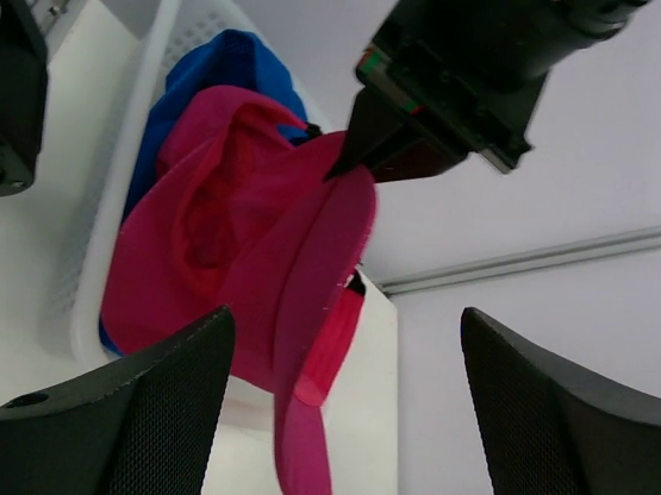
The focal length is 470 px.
Camera's-eye view: which sideways move, left or right, would risk hitting the hat at (266,262)? left
Would packing the hat at (266,262) away shrink the tally of items right of the gripper in the camera's view? no
